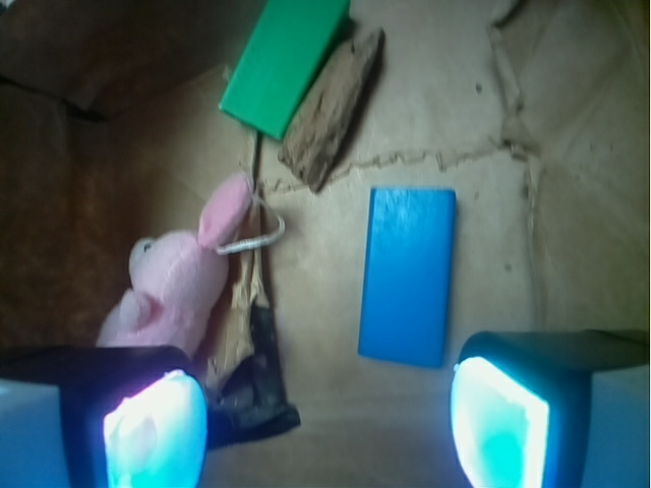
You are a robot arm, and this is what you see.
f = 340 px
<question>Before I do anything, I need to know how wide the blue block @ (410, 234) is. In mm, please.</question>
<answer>Approx. 29 mm</answer>
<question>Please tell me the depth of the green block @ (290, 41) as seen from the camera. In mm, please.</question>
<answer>Approx. 129 mm</answer>
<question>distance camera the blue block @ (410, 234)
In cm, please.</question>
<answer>Approx. 11.6 cm</answer>
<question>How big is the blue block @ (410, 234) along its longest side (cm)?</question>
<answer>Approx. 6.0 cm</answer>
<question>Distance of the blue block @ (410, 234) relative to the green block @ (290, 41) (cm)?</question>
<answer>Approx. 8.9 cm</answer>
